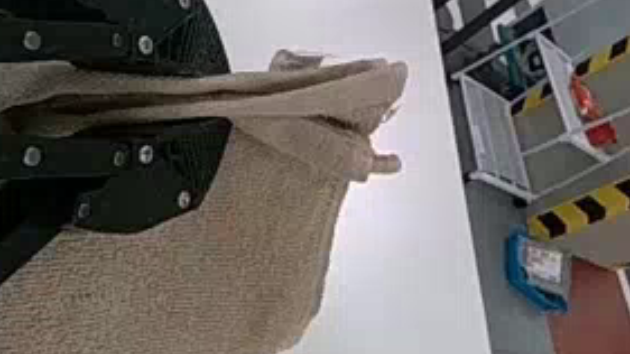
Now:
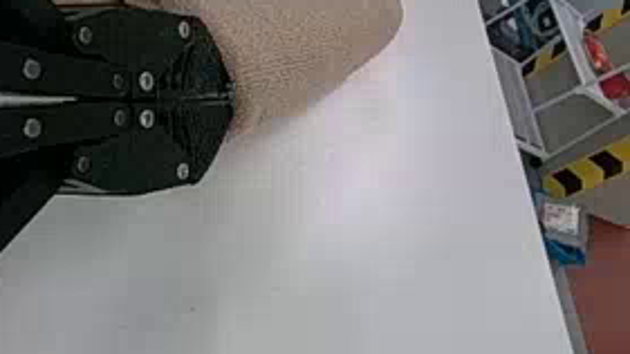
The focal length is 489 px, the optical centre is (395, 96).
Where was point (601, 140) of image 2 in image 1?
[586, 185]
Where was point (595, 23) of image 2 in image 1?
[583, 67]
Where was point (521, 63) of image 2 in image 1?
[510, 102]
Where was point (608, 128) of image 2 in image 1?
[593, 174]
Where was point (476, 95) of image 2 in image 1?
[437, 211]
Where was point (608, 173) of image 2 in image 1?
[592, 218]
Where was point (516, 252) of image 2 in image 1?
out of view
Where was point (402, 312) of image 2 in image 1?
out of view
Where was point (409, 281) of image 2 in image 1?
out of view
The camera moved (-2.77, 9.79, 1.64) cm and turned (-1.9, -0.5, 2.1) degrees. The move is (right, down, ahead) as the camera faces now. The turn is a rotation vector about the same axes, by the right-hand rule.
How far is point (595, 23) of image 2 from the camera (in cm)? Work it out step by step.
Match in image 1: (583, 67)
Lens distortion: small
Without the rotation = (583, 67) rotated by (1.9, 0.5, -2.1) degrees = (587, 44)
Shift in y = 44 − 23 = 21 px
Pixels from centre = 44 − 96 = -52 px
Depth = (focal length × move down − pixels from centre × move ahead) / shift = (489 × 9.79 − (-52) × 1.64) / 21 = (4787.31 − (-85.28)) / 21 = 4872.59 / 21 = 232.0 cm
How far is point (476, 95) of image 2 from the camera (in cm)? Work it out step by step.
Match in image 1: (437, 211)
Lens distortion: small
Without the rotation = (437, 211) rotated by (1.9, 0.5, -2.1) degrees = (445, 192)
Shift in y = 192 − 95 = 97 px
Pixels from centre = 192 − 96 = 96 px
Depth = (focal length × move down − pixels from centre × move ahead) / shift = (489 × 9.79 − 96 × 1.64) / 97 = (4787.31 − 157.44) / 97 = 4629.87 / 97 = 47.7 cm
